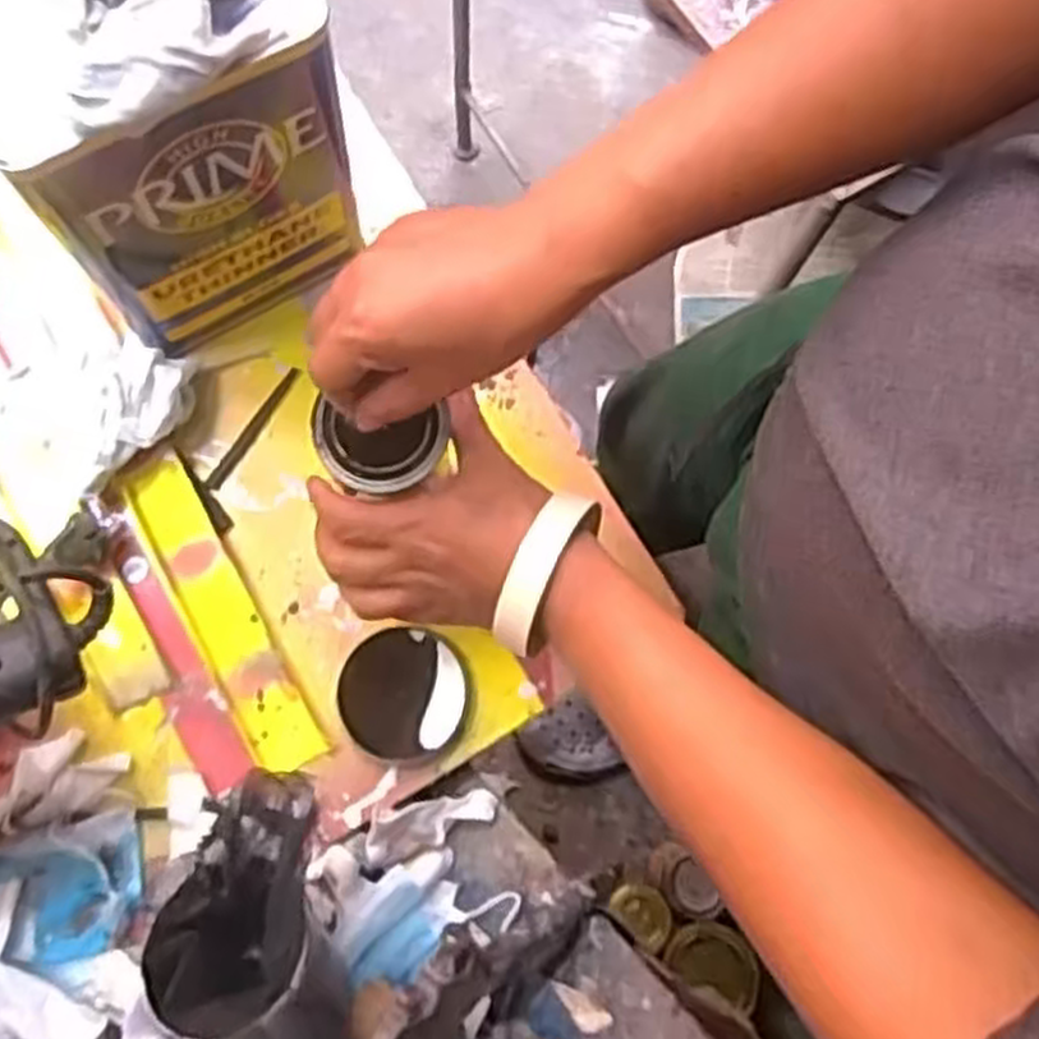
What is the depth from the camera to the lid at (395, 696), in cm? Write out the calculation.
Edges: (404, 626), (404, 766)
Real size across the line of sight ≈ 8.4 cm
Size in the image = 766 - 626 = 140 px
Focal length ≈ 990 px
Depth = focal length × real size / size in the image = 990 × 8.4 / 140 = 59.4 cm
